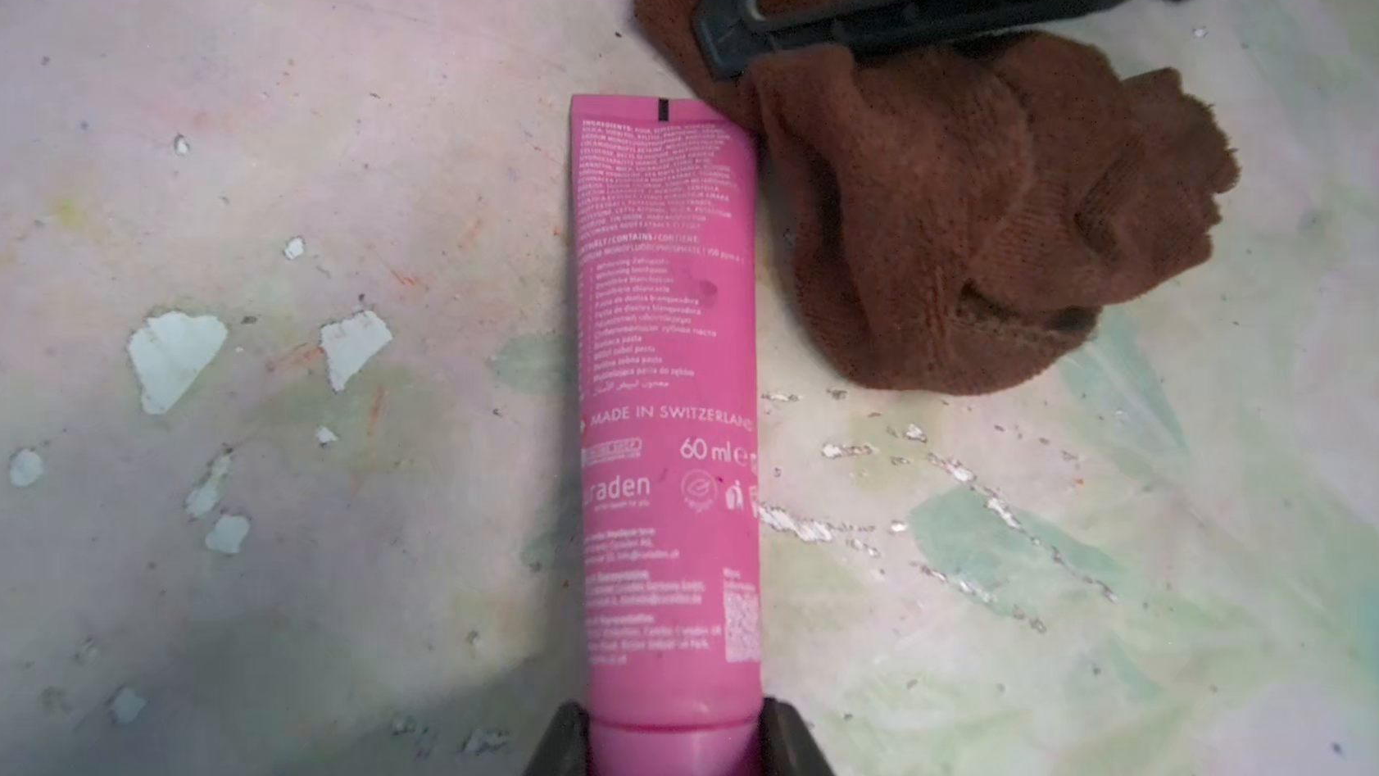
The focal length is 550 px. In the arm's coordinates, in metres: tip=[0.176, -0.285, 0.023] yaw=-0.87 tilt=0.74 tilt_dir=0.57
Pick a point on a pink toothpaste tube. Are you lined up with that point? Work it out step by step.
Pink toothpaste tube: at (661, 160)
Where the gripper would land if it went straight down: (676, 707)
Offset right in the picture: about -0.004 m
Offset up in the picture: about 0.101 m
Picture right, in the arm's axes = (cos(yaw), sin(yaw)) = (cos(-0.87), sin(-0.87)) = (0.645, -0.764)
Picture up, in the arm's axes = (-sin(yaw), cos(yaw)) = (0.764, 0.645)
Move = offset right * picture right + offset up * picture up = -0.004 * (0.645, -0.764) + 0.101 * (0.764, 0.645) = (0.075, 0.068) m
Goal = tip + move = (0.176, -0.285) + (0.075, 0.068) = (0.251, -0.217) m
Length of the move = sqrt(0.075^2 + 0.068^2) = 0.101 m
Lined up (within 0.02 m)? 0.101 >= 0.02, so no
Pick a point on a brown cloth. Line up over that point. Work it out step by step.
Brown cloth: at (1000, 183)
Where the gripper would land if it went straight down: (676, 707)
Offset right in the picture: about 0.054 m
Offset up in the picture: about 0.083 m
Picture right, in the arm's axes = (cos(yaw), sin(yaw)) = (cos(-0.87), sin(-0.87)) = (0.645, -0.764)
Picture up, in the arm's axes = (-sin(yaw), cos(yaw)) = (0.764, 0.645)
Move = offset right * picture right + offset up * picture up = 0.054 * (0.645, -0.764) + 0.083 * (0.764, 0.645) = (0.098, 0.012) m
Goal = tip + move = (0.176, -0.285) + (0.098, 0.012) = (0.274, -0.273) m
Length of the move = sqrt(0.098^2 + 0.012^2) = 0.099 m
Already lined up (within 0.02 m)? 0.099 >= 0.02, so no
